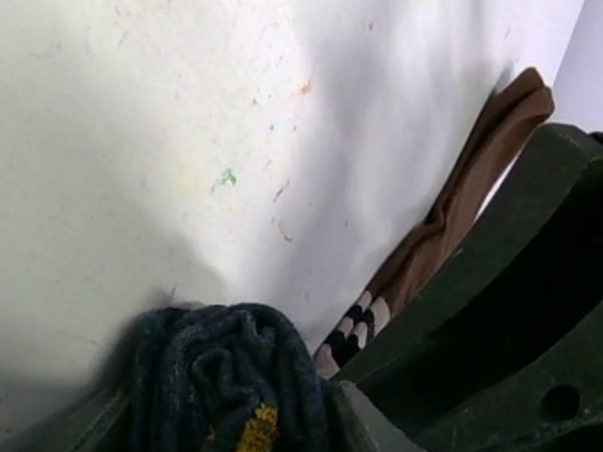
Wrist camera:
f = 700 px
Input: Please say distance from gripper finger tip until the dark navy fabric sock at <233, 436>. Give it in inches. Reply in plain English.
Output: Around 0.9 inches, I'd say.
